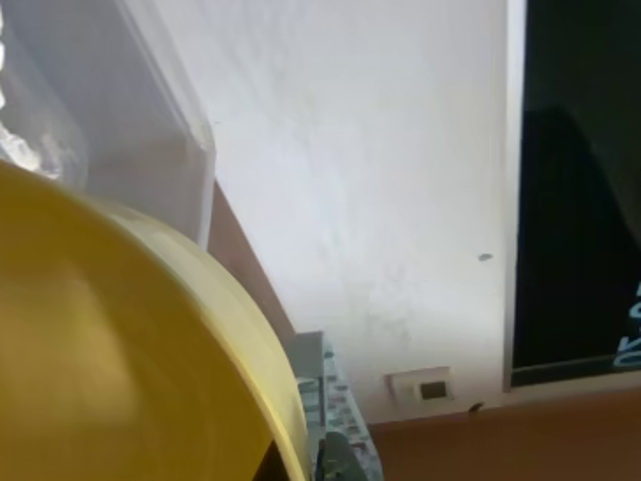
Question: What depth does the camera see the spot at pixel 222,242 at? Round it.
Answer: The spot at pixel 222,242 sits about 69 cm away.

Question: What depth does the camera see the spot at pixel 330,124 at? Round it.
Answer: The spot at pixel 330,124 sits about 68 cm away.

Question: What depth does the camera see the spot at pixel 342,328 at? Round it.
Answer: The spot at pixel 342,328 sits about 101 cm away.

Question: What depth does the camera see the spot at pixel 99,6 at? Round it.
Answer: The spot at pixel 99,6 sits about 33 cm away.

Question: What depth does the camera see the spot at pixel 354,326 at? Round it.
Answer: The spot at pixel 354,326 sits about 102 cm away.

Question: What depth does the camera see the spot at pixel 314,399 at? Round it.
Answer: The spot at pixel 314,399 sits about 65 cm away.

